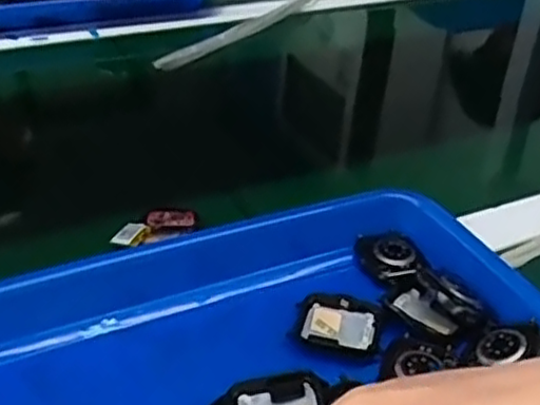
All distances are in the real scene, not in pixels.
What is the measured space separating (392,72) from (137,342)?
1344mm

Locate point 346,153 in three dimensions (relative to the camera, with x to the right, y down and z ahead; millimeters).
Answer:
(220, -141, 2040)

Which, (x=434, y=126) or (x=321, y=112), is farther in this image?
(x=321, y=112)

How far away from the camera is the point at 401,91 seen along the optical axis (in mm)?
1660

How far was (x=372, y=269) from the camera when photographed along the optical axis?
1.362 feet

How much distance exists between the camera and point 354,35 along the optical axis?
185.2cm

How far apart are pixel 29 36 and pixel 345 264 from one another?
18.40 inches

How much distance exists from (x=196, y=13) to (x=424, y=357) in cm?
54.2

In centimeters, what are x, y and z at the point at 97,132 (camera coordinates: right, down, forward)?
(-50.7, -20.7, 211.1)

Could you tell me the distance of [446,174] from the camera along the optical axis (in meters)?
1.836

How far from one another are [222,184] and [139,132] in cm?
29.7

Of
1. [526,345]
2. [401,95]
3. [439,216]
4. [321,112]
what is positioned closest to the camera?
[526,345]

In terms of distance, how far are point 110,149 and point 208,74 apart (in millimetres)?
373

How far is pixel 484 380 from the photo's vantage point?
19.5cm

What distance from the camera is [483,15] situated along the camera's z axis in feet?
3.097

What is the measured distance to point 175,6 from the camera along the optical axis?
763 mm

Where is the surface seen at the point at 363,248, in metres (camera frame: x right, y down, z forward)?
(0.056, 0.028, 0.428)

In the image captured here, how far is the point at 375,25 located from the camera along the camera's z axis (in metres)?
1.512

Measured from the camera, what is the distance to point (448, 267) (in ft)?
1.361

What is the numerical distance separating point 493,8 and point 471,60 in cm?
29.3

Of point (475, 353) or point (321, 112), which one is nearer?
point (475, 353)

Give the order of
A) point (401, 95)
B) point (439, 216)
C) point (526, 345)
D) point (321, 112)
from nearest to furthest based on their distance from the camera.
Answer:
1. point (526, 345)
2. point (439, 216)
3. point (401, 95)
4. point (321, 112)

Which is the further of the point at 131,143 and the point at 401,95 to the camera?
the point at 131,143
